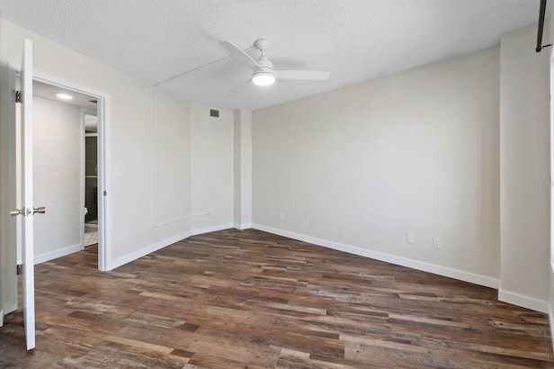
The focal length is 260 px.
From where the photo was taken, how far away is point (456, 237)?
2736mm

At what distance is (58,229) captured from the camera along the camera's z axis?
3649mm

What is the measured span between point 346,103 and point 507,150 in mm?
1969

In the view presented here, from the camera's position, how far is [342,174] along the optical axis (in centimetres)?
378

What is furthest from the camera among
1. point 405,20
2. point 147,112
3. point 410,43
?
point 147,112

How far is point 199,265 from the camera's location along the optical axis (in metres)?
3.26

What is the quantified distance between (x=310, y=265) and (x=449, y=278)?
58.8 inches

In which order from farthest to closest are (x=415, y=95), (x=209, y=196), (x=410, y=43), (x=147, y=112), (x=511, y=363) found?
(x=209, y=196), (x=147, y=112), (x=415, y=95), (x=410, y=43), (x=511, y=363)

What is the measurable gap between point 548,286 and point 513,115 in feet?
4.64

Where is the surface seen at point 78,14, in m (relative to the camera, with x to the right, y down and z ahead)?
(-1.54, -1.32, 2.04)

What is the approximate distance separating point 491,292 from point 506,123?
1.55m

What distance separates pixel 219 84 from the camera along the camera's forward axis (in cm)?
359

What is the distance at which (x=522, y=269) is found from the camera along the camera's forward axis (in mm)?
2173

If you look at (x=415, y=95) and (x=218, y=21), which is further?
(x=415, y=95)

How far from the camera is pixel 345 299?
2.35 m

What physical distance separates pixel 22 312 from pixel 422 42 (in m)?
4.19

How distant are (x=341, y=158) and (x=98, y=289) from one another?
10.7 ft

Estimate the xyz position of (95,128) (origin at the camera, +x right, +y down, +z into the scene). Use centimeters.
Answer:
(-416, -130, 606)

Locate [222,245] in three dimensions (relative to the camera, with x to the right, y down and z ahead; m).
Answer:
(-0.85, 0.95, 4.12)

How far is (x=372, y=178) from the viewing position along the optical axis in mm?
3425

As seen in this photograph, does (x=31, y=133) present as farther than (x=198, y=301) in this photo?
No

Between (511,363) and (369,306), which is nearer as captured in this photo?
(511,363)

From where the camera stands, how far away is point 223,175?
518 centimetres
